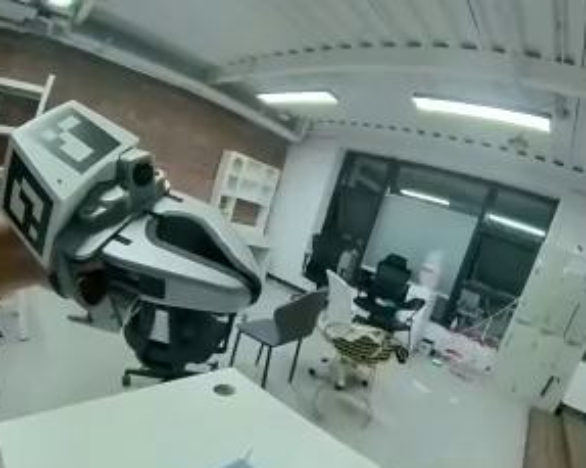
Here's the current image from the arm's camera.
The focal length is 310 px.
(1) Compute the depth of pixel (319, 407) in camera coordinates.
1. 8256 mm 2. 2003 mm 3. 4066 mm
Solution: 2
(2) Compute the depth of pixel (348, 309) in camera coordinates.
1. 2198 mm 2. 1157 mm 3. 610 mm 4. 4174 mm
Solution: 1
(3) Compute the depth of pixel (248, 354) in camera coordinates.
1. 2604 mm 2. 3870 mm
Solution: 1
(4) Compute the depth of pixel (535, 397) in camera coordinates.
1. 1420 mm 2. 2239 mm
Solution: 2
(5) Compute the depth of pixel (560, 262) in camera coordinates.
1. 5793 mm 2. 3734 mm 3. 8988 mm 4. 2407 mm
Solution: 4
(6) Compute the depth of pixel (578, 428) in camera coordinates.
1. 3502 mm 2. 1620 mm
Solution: 2
